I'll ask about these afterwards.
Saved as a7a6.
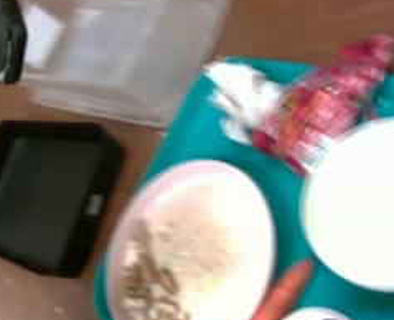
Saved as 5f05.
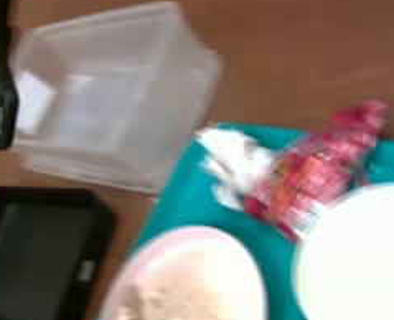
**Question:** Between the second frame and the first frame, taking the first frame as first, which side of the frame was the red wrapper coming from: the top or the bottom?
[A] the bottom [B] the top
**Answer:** [B]

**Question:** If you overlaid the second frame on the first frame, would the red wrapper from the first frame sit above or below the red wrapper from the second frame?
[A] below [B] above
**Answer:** [B]

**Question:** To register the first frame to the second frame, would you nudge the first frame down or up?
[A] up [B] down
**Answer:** [B]

